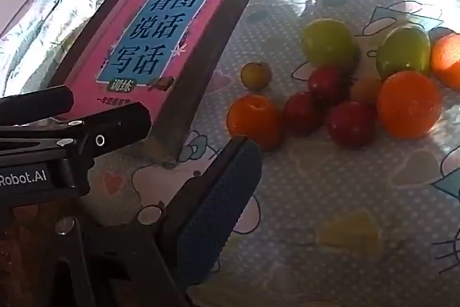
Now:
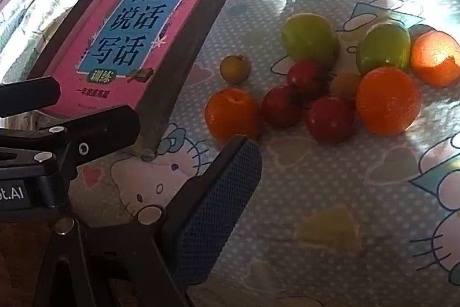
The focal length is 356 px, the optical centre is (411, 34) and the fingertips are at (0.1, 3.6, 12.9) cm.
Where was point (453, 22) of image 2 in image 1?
out of view
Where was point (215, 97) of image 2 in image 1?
[236, 104]
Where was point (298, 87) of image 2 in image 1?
[319, 93]
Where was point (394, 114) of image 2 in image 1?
[415, 117]
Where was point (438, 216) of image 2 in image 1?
out of view
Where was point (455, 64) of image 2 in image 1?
out of view
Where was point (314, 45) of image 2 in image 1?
[334, 50]
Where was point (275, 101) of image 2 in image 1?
[296, 107]
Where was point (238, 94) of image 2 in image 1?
[260, 101]
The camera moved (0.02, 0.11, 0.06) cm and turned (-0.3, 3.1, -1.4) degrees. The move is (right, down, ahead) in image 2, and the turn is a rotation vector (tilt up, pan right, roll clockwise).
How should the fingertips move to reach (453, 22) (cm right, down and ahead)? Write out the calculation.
In image 1: out of view, so can't triangulate
Estimated depth ~ 29.1 cm
Right of the camera = (x - centre x) * depth / focal length = (453 - 411) * 29.1 / 356 = 3.4 cm
Down from the camera = (y - centre y) * depth / focal length = (22 - 34) * 29.1 / 356 = -1.0 cm
Offset = (right, down, depth) - fingertips = (3.4, -1.0, 29.1) - (0.1, 3.6, 12.9) = (3.3, -4.6, 16.2) cm
If I closed now, would that point be between the fingertips? no
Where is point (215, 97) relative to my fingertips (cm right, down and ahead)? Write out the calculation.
In image 1: (236, 104)
Lens distortion: too large to triangulate
Estimated depth ~ 21.5 cm
Right of the camera ~ -13.4 cm
Down from the camera ~ 4.3 cm
Offset = (right, down, depth) - fingertips = (-13.4, 4.3, 21.5) - (0.1, 3.6, 12.9) = (-13.5, 0.7, 8.6) cm
If I closed now, would that point be between the fingertips? no
